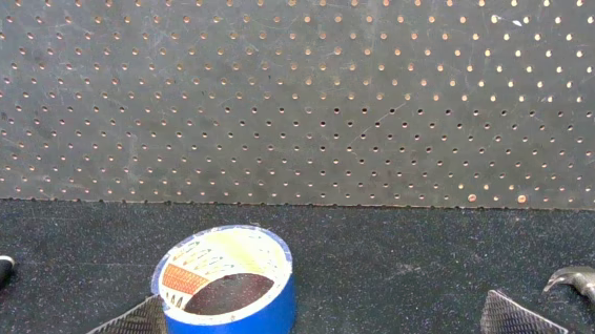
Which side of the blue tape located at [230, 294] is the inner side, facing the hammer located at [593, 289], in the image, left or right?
right
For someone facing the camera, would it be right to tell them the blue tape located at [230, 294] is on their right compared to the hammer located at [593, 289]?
yes
